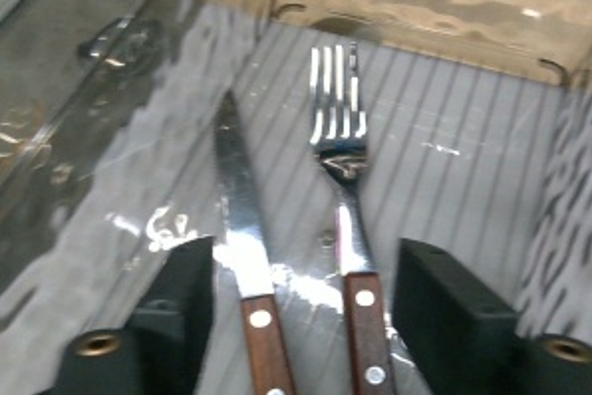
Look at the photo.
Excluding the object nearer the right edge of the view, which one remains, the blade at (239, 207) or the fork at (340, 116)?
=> The blade.
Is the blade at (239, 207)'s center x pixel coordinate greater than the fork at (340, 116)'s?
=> No.
